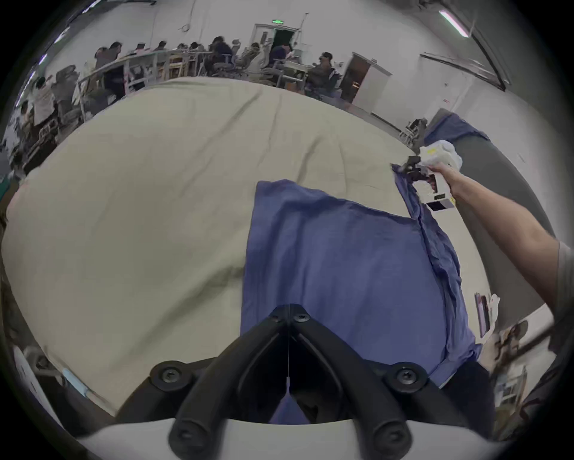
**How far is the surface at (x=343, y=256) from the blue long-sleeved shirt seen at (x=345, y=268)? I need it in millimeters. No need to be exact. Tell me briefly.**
Roughly 20 mm in a straight line.

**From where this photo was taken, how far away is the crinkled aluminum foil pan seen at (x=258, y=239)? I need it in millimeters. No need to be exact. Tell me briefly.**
The camera can't see the crinkled aluminum foil pan from here.

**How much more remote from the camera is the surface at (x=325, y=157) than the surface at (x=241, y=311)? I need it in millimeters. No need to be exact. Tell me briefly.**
The surface at (x=325, y=157) is farther by 230 mm.

